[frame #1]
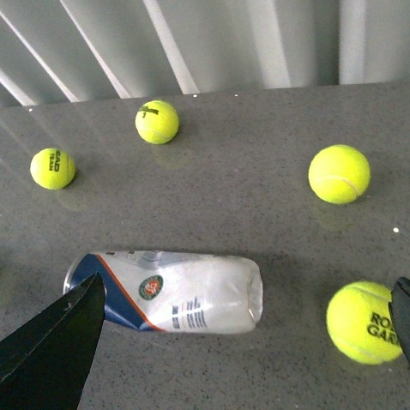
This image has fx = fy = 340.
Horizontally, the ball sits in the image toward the right.
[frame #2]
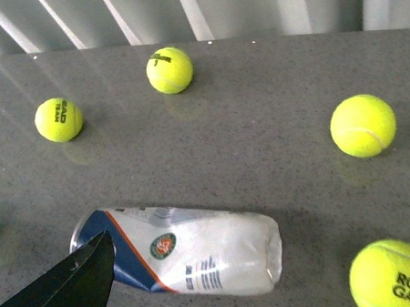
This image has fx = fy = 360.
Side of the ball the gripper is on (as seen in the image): left
